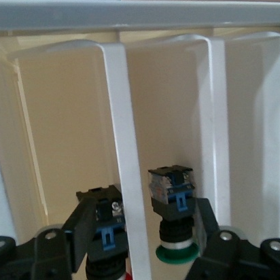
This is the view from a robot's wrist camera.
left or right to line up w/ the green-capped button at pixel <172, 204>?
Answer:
Right.
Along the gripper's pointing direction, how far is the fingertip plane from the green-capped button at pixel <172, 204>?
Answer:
~53 mm.
